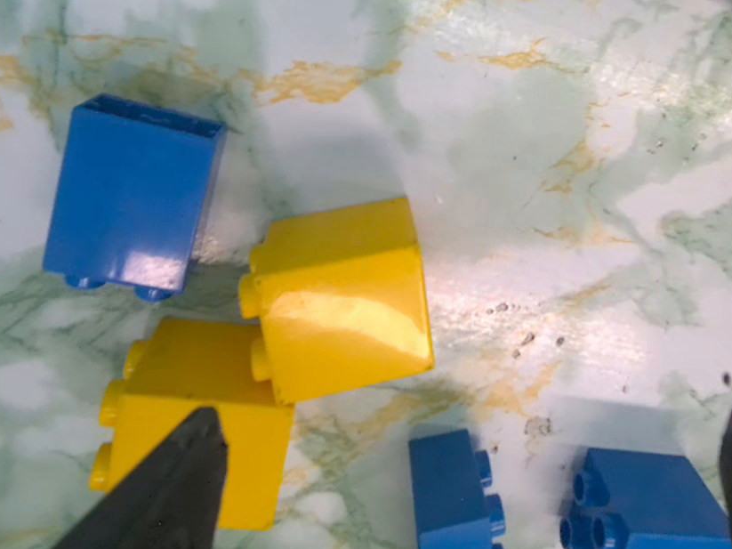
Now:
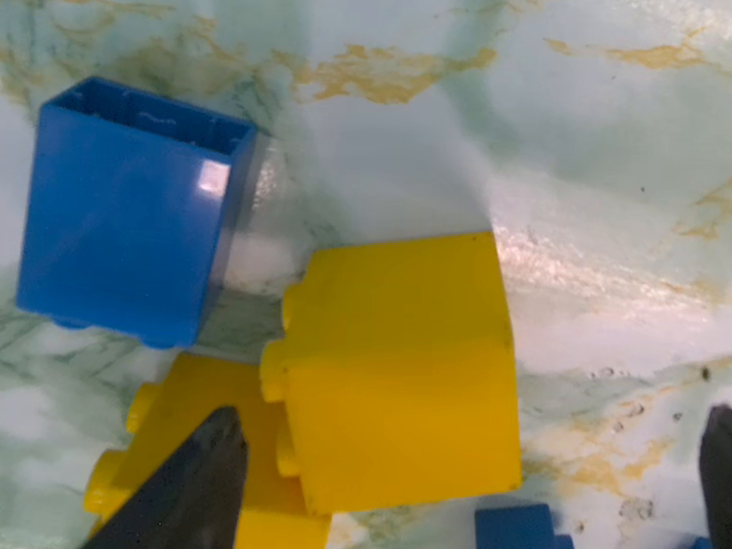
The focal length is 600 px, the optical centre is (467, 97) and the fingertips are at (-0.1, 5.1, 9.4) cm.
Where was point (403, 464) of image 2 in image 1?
[346, 358]
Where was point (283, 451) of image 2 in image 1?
[257, 359]
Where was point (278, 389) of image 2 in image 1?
[253, 305]
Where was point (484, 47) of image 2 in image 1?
[392, 59]
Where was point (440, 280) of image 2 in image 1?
[368, 226]
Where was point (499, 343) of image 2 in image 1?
[416, 277]
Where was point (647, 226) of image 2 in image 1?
[520, 186]
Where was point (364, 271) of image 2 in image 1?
[311, 228]
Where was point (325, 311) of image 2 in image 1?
[284, 252]
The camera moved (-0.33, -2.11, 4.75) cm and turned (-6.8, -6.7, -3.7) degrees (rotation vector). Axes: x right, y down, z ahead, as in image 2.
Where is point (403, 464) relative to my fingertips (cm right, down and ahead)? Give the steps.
In image 1: (346, 358)
Lens distortion: small
With the camera's turn undone = (346, 358) rotated by (6.8, 6.7, 3.7) degrees = (408, 268)
Parallax in y = 268 - 464 = -196 px
Pixels from centre = 268 - 97 = 171 px
Depth = (focal length * move down - pixels from centre * move ahead) / parallax = (600 * (-2.11) - 171 * 4.75) / (-196) = (-1266 - 812.25) / (-196) = -2078.25 / (-196) = 10.6 cm
Right of the camera ~ -1.1 cm
Down from the camera ~ 6.1 cm
Offset = (right, down, depth) - fingertips = (-1.1, 6.1, 10.6) - (-0.1, 5.1, 9.4) = (-1.0, 1.0, 1.2) cm
Would the fingertips close on that exact spot? maybe
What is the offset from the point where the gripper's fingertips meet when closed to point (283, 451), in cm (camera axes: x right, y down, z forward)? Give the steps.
In image 1: (257, 359)
Lens distortion: small
With the camera's turn undone = (257, 359) rotated by (6.8, 6.7, 3.7) degrees = (327, 260)
Parallax in y = 260 - 451 = -191 px
Pixels from centre = 260 - 97 = 163 px
Depth = (focal length * move down - pixels from centre * move ahead) / parallax = (600 * (-2.11) - 163 * 4.75) / (-191) = (-1266 - 774.25) / (-191) = -2040.25 / (-191) = 10.7 cm
Right of the camera ~ -3.3 cm
Down from the camera ~ 5.9 cm
Offset = (right, down, depth) - fingertips = (-3.3, 5.9, 10.7) - (-0.1, 5.1, 9.4) = (-3.2, 0.8, 1.3) cm
Would the fingertips close on that exact spot? maybe
